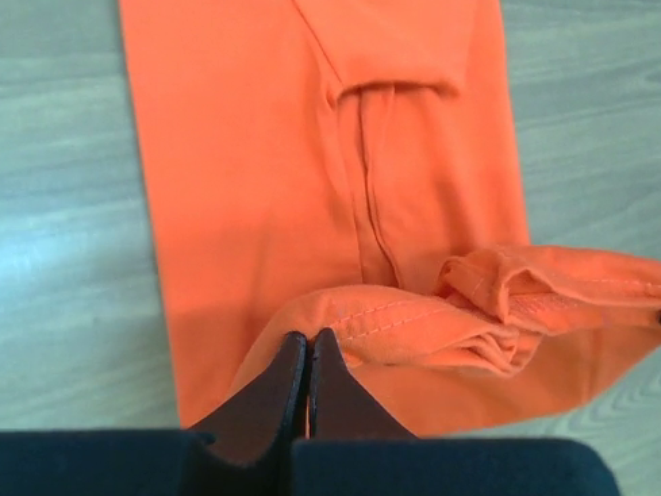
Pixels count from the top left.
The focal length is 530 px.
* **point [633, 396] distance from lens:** 356 millimeters
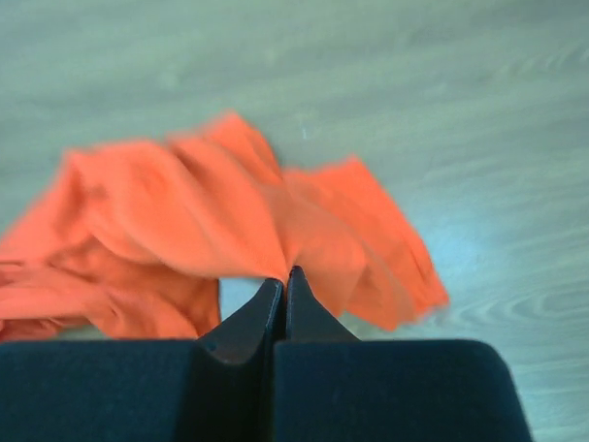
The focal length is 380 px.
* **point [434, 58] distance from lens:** 366 millimeters
